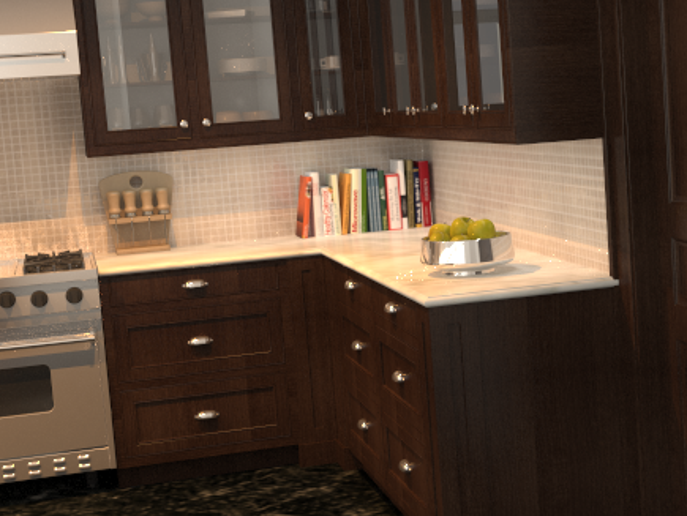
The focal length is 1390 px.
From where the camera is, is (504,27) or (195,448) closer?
(504,27)

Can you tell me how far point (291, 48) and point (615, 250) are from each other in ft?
7.30

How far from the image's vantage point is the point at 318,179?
6.18m

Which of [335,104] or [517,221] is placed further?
[335,104]

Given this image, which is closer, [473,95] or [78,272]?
[473,95]

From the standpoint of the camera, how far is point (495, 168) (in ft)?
17.7

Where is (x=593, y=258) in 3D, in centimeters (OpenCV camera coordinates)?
(81, 0, 445)

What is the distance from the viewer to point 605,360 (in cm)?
428

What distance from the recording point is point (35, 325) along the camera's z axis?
18.3 ft

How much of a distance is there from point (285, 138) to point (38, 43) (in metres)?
1.10

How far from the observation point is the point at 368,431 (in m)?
5.31

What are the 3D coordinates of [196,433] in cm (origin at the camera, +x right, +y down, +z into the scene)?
(-59, 72, 577)

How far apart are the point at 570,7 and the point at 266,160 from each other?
95.1 inches

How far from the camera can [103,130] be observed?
5.87 meters

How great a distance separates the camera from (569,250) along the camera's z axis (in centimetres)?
466

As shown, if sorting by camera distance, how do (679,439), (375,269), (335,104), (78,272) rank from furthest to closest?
(335,104)
(78,272)
(375,269)
(679,439)

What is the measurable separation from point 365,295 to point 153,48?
156 centimetres

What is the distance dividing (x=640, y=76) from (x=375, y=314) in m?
1.37

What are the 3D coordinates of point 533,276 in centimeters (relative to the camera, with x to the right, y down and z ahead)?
(60, 6, 439)

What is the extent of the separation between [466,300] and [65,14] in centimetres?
230

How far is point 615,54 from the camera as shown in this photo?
410cm

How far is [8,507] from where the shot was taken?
5646mm

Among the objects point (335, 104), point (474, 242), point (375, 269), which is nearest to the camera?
point (474, 242)
